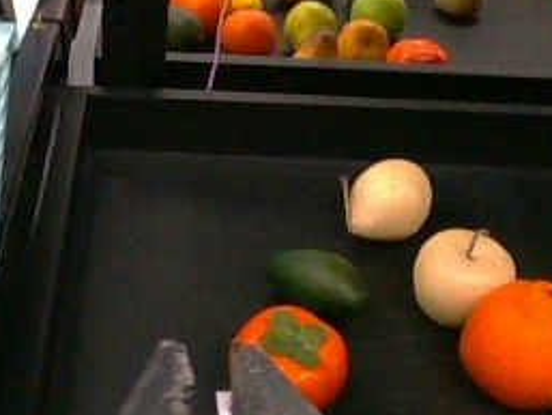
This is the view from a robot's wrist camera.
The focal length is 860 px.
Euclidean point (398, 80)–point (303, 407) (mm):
1026
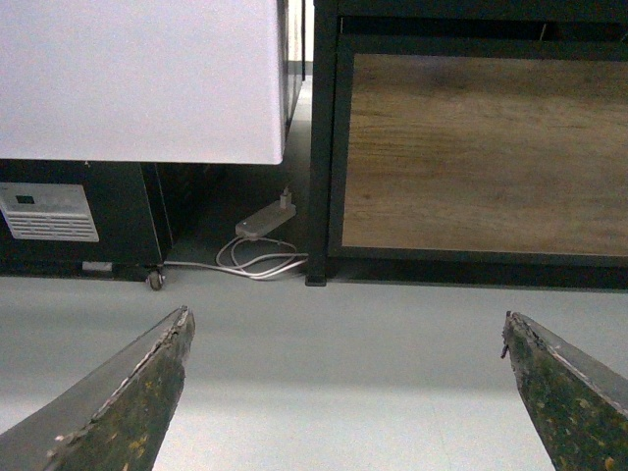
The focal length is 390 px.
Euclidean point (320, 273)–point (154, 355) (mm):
880
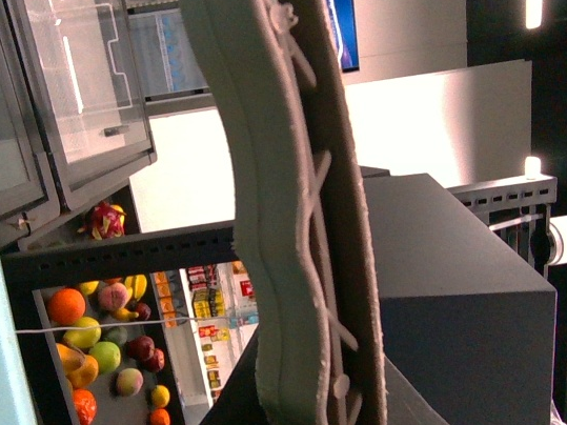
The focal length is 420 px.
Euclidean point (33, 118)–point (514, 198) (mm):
838
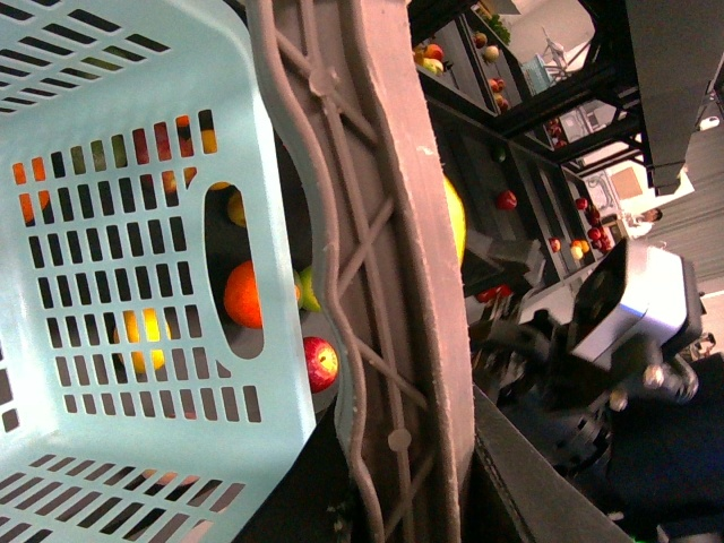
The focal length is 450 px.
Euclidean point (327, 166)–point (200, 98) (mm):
217
